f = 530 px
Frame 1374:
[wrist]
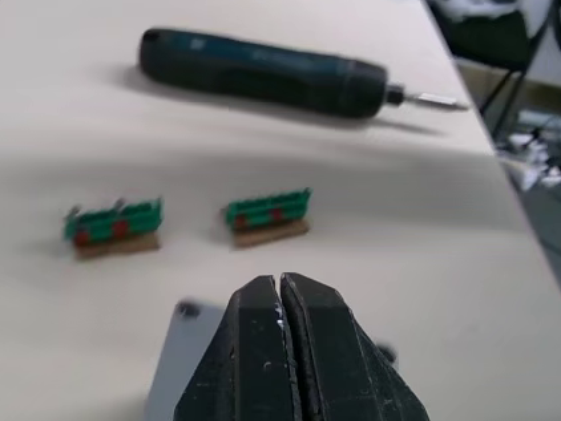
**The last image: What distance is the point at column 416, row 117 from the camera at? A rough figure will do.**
It's about 39 centimeters away.

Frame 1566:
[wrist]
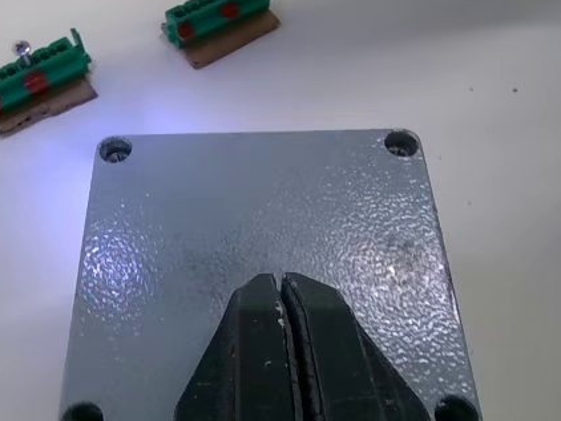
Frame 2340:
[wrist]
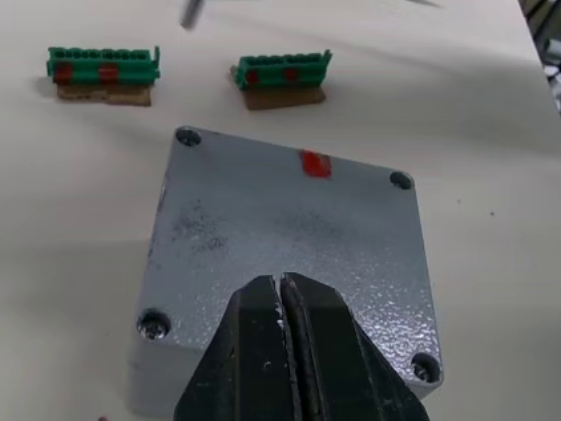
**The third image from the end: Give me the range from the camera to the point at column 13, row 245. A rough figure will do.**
Roughly 22 centimeters.

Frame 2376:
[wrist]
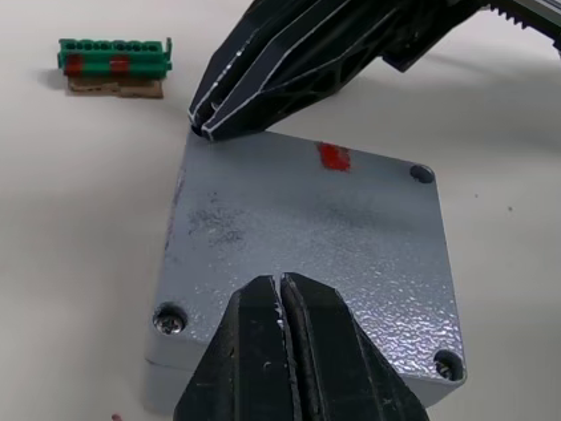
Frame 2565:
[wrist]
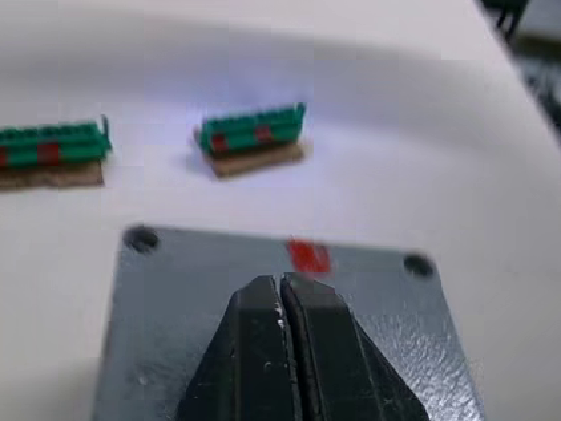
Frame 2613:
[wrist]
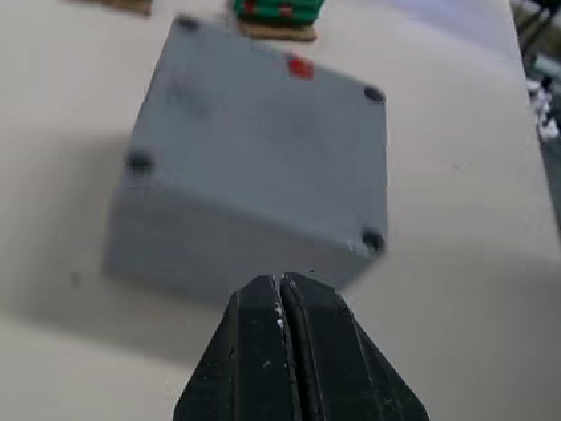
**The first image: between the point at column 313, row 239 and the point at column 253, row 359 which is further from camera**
The point at column 313, row 239 is farther.

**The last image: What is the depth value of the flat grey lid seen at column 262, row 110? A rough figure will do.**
Close to 15 centimeters.

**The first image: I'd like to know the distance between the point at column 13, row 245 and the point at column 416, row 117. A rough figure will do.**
It comes to 29 centimeters.

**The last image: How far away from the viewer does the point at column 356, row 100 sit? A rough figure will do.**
Looks like 17 centimeters.

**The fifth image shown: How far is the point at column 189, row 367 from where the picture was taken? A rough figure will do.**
The camera is 9 centimeters from the point at column 189, row 367.

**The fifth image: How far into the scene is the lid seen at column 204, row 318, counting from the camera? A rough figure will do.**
About 10 centimeters.

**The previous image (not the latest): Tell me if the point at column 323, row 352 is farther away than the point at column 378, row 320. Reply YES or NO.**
NO

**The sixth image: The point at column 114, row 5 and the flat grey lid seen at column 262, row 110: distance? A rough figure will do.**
Roughly 12 centimeters.

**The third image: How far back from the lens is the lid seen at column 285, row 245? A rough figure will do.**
Maybe 14 centimeters.

